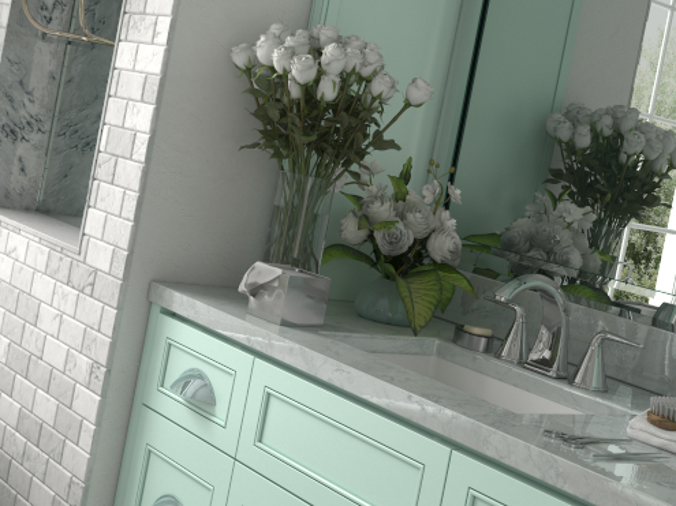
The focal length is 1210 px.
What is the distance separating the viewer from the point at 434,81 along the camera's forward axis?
10.2 feet

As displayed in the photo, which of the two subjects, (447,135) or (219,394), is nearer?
(219,394)

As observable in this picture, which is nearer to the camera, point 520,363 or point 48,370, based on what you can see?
point 520,363

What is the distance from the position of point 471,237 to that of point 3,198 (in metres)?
1.39

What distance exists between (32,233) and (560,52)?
4.64 feet

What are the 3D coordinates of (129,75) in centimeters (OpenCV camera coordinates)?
(-48, -41, 283)

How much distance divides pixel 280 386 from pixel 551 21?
1.14 meters

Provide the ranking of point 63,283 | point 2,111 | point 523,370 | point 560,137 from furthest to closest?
point 2,111, point 63,283, point 560,137, point 523,370

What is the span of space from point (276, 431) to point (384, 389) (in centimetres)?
35

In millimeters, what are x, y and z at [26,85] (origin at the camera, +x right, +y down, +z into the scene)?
(-887, -481, 3502)

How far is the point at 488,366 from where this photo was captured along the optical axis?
260 centimetres

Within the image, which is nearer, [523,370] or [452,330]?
[523,370]

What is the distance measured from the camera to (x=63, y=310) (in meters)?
2.97

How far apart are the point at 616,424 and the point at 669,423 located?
13 centimetres

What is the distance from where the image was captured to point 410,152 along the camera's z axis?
10.2 ft

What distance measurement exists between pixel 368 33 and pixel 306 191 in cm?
52

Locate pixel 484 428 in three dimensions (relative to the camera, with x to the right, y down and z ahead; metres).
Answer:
(0.23, 0.28, 1.91)

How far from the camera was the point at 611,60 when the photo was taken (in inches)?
107

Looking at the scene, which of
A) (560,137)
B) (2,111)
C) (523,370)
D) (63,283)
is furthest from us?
(2,111)

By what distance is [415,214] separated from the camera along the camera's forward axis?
2749 millimetres

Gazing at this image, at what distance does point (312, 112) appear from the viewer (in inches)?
102

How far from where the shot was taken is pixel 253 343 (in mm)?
2443

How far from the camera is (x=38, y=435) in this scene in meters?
3.01
